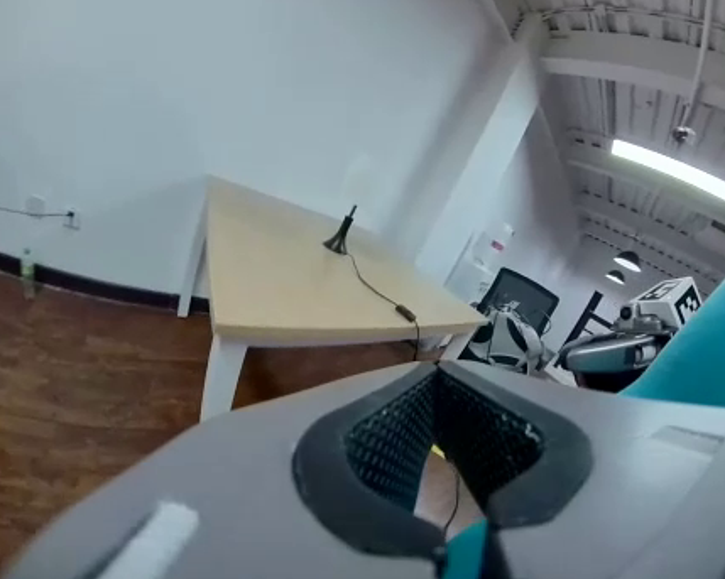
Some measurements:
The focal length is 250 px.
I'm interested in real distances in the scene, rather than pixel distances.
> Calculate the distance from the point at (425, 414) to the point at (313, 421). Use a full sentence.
Going straight from the point at (425, 414) to the point at (313, 421) covers 5 centimetres.
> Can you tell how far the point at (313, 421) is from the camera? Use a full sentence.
The point at (313, 421) has a depth from the camera of 8 centimetres.
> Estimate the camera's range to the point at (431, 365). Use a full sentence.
The camera sees the point at (431, 365) at a depth of 10 centimetres.
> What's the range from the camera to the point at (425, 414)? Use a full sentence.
From the lens, the point at (425, 414) is about 10 centimetres away.
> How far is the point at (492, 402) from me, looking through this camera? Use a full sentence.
From the viewpoint of this photo, the point at (492, 402) is 7 centimetres away.
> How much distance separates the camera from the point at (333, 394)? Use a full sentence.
The depth of the point at (333, 394) is 9 centimetres.
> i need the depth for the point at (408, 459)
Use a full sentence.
The z-distance from the camera to the point at (408, 459) is 9 centimetres.
